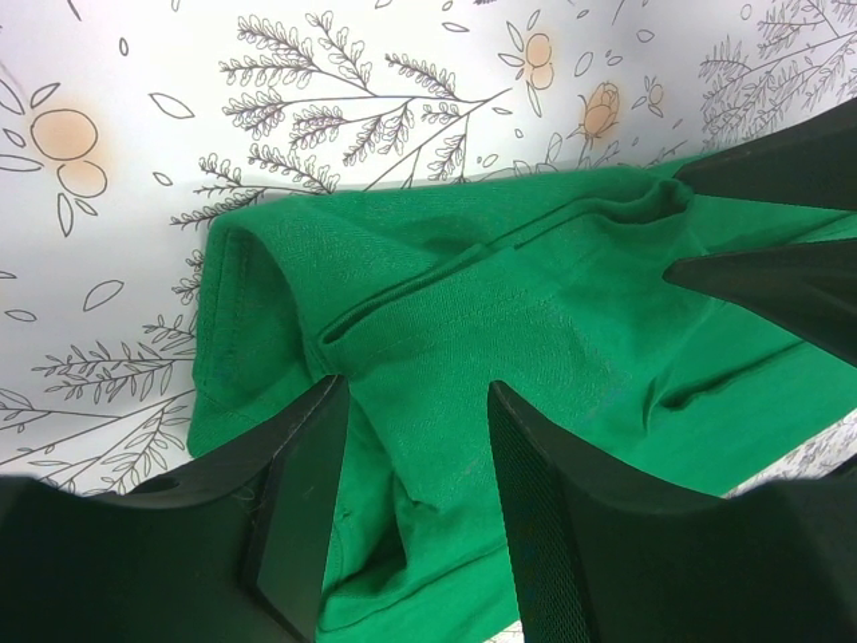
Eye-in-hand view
Tell me if the tool tip is pointed at the green cloth at <430, 294> with no more than 1.2 inches of miss. Reply YES or NO. Answer: YES
